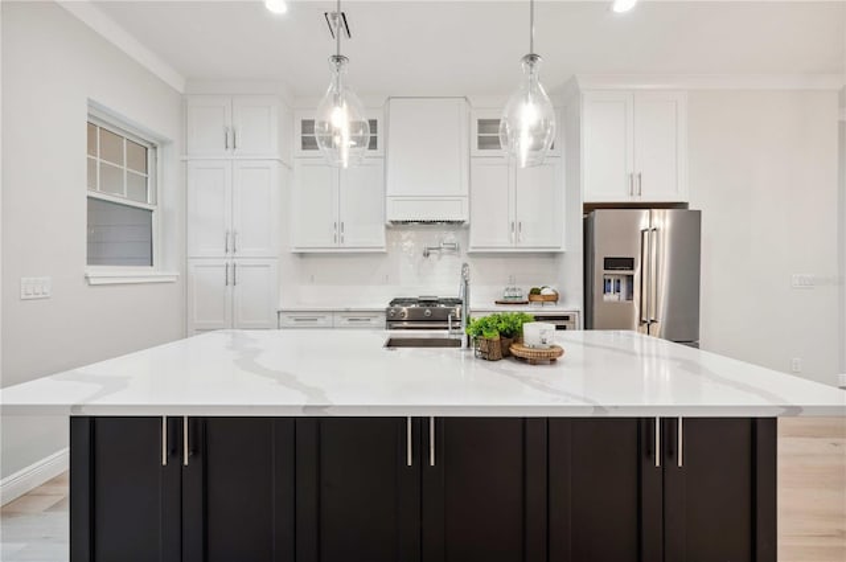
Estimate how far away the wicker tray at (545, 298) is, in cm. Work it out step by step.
Edges: (528, 298), (558, 298)
True span ~ 27.9 cm
Apparent span = 558 - 528 = 30 px
Focal length ~ 430 px
Depth = focal length * true span / apparent span = 430 * 27.9 / 30 = 399.9 cm
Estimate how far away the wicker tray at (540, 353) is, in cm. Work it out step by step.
Edges: (509, 351), (563, 354)
True span ~ 19.4 cm
Apparent span = sqrt((563 - 509)**2 + (354 - 351)**2) = 54 px
Depth = focal length * true span / apparent span = 430 * 19.4 / 54 = 154.5 cm
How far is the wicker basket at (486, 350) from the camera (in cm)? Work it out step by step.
Edges: (473, 348), (502, 348)
True span ~ 10.8 cm
Apparent span = 502 - 473 = 29 px
Depth = focal length * true span / apparent span = 430 * 10.8 / 29 = 160.1 cm
